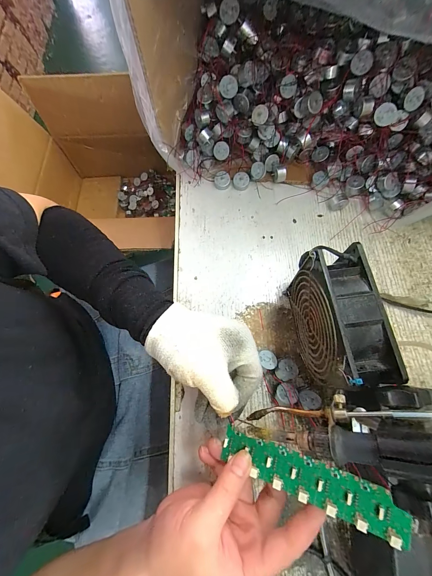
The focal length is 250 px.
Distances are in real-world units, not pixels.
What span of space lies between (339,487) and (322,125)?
0.399 m

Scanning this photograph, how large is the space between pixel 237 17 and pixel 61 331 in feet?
1.486

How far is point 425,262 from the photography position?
1.118 ft

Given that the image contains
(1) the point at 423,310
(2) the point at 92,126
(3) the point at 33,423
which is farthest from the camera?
(2) the point at 92,126

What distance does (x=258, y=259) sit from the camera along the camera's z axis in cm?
35.1

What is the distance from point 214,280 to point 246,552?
25.9cm

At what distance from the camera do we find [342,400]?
18.4 centimetres

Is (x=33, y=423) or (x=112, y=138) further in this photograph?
(x=112, y=138)

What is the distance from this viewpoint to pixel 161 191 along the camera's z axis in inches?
28.71

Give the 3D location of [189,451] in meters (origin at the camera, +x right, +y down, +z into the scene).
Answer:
(-0.029, 0.180, 0.278)

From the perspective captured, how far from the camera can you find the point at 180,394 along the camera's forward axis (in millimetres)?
297

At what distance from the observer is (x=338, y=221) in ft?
1.195

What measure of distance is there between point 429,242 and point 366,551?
1.201ft

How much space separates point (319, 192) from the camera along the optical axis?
371 millimetres

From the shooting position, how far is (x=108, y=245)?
317 millimetres

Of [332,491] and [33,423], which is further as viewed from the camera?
[33,423]

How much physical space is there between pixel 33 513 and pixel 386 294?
46.7cm

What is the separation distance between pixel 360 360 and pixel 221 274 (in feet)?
0.631

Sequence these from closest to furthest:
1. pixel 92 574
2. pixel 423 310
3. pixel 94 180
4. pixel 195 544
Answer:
pixel 195 544 < pixel 92 574 < pixel 423 310 < pixel 94 180

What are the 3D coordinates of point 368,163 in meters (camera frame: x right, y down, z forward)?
(0.211, -0.172, 0.347)

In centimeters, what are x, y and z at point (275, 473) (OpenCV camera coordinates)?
(4.9, 15.2, 20.7)

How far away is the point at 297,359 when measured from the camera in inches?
12.11
